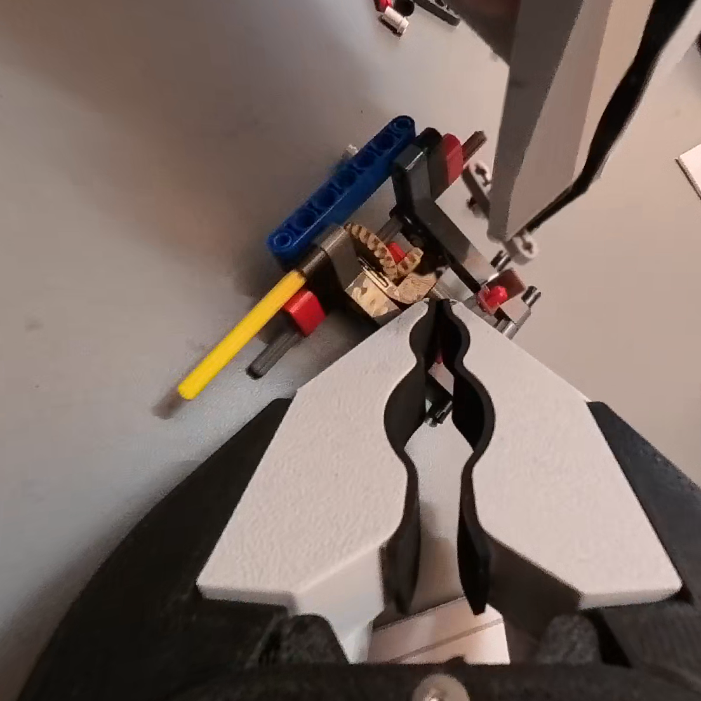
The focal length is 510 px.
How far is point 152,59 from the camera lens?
0.525 feet

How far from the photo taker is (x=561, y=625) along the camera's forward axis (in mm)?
56

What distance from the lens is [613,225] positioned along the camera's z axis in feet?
0.707

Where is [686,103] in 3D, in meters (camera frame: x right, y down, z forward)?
(0.202, -0.149, 0.274)

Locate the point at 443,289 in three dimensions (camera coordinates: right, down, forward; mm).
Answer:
(29, -18, 150)

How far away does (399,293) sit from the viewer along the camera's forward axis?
14.3cm

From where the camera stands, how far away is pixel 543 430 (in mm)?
84

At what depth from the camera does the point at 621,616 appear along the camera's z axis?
0.056m

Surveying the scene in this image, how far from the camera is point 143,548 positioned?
0.244 ft

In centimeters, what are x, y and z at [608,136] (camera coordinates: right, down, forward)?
(6.2, -5.1, 11.3)

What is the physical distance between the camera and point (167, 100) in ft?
0.517

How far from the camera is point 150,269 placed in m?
0.141
